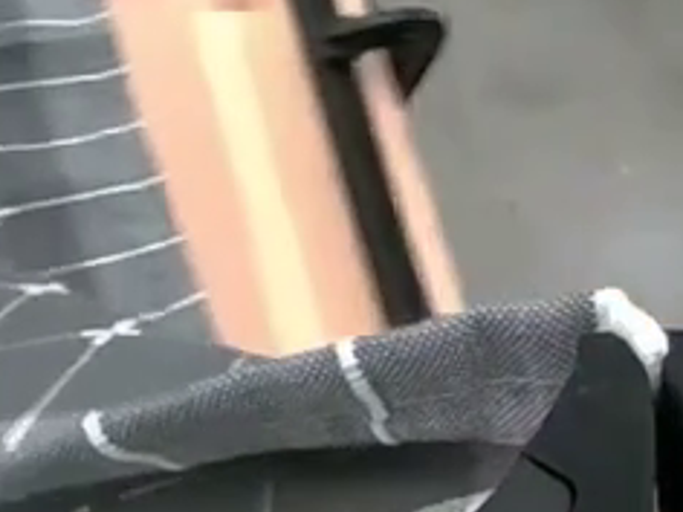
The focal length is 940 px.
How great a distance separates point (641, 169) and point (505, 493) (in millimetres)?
1532

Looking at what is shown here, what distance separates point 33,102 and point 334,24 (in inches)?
5.98

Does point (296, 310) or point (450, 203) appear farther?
point (450, 203)

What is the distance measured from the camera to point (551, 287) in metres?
1.375

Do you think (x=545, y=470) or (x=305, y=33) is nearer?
(x=545, y=470)

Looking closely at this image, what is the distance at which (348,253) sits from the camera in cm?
48.4

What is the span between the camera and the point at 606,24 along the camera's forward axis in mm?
1604

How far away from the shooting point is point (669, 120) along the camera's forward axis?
5.148 ft

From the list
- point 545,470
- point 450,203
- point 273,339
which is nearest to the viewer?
point 545,470

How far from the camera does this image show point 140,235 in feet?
1.474

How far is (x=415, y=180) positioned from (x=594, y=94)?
1.129 meters

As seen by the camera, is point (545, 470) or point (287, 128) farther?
point (287, 128)

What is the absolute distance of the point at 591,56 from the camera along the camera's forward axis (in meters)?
1.567

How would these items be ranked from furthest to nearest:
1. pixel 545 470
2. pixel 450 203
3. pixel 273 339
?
pixel 450 203 > pixel 273 339 > pixel 545 470

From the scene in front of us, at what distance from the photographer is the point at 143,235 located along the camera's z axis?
45.0 cm

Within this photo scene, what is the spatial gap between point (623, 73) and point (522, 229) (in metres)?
0.397

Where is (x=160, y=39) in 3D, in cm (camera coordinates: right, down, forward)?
(-8.8, -11.0, 50.0)

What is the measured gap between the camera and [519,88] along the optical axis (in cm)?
149.3

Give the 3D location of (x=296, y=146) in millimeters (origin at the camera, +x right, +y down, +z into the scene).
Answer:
(-20, -57, 500)

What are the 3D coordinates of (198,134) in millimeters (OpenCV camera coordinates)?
(-67, -61, 488)

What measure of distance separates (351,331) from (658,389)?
0.384 meters

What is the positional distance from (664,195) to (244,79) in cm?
115.9

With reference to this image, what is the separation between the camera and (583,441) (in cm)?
7.3
